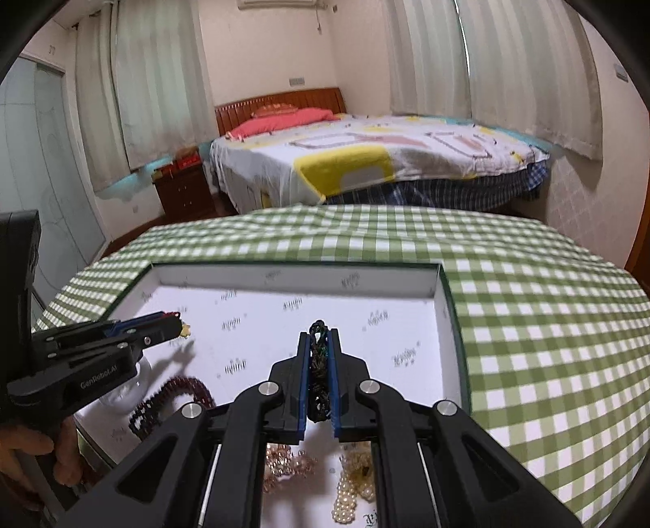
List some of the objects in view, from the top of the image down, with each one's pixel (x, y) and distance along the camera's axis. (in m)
- red pillow: [281, 109]; 1.784 m
- red pillow: [304, 116]; 1.780 m
- bed: [418, 161]; 0.519 m
- brown wooden nightstand: [184, 195]; 1.812 m
- white shallow box: [244, 319]; 0.216 m
- pearl hair accessory: [281, 464]; 0.109 m
- pearl hair accessory: [356, 477]; 0.095 m

